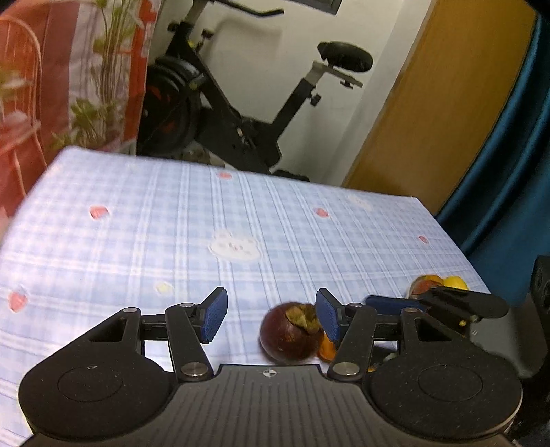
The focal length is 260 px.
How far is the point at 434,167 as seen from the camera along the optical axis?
0.62m

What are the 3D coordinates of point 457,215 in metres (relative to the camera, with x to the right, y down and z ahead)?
(0.598, -0.052, 0.663)

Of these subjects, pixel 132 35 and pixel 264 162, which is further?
pixel 264 162

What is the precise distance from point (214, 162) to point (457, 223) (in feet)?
3.70

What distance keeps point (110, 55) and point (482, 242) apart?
1.32m

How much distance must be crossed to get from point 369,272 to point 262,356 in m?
0.22

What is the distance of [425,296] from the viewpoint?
0.19m

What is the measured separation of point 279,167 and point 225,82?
0.56 meters

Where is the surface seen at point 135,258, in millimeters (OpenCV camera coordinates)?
(-151, 30, 260)

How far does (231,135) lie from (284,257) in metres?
0.86

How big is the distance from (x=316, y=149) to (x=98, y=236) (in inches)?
48.29

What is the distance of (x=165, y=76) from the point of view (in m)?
0.90

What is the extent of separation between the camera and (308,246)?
0.37 metres

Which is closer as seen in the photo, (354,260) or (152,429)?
(152,429)

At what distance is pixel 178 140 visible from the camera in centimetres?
109.8

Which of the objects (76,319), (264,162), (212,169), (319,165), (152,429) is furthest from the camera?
(319,165)

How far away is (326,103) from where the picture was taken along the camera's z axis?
115.1 centimetres

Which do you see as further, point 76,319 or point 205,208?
point 205,208

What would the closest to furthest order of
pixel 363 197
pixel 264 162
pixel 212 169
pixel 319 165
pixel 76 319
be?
pixel 76 319 < pixel 212 169 < pixel 363 197 < pixel 264 162 < pixel 319 165

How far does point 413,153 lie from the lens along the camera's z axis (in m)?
0.61

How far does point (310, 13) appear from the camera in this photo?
0.86 m

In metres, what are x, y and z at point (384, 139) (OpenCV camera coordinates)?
(0.309, -0.249, 0.616)

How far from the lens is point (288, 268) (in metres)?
0.32
